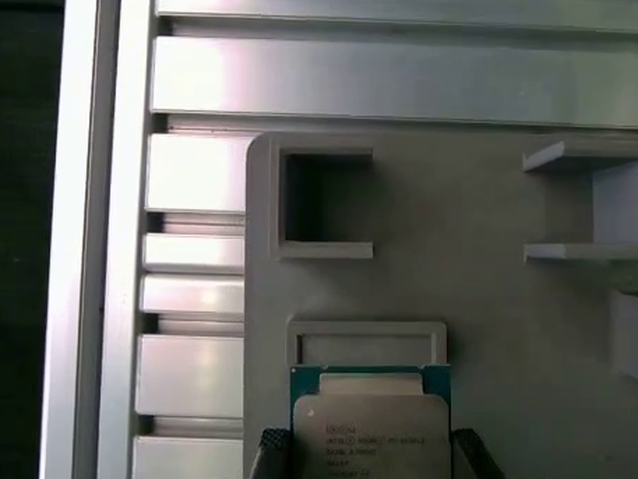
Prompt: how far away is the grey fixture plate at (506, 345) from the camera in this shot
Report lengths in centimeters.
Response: 20.9 cm

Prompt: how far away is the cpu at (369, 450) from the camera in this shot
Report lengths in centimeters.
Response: 14.2 cm

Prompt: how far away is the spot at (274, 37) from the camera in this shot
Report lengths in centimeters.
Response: 22.2 cm

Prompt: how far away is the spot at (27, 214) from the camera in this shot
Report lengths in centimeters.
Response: 109.5 cm

